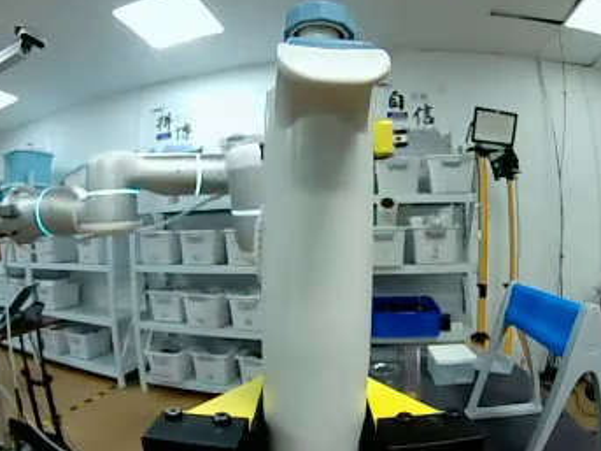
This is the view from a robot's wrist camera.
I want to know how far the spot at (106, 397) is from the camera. 2239 millimetres
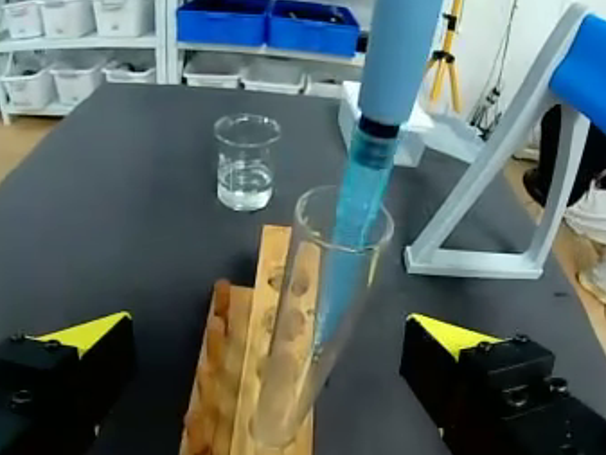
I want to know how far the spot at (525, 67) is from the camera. 2151 millimetres
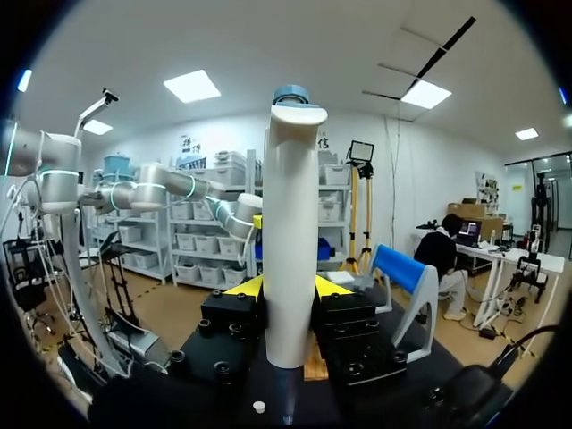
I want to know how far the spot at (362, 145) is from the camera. 1812 millimetres
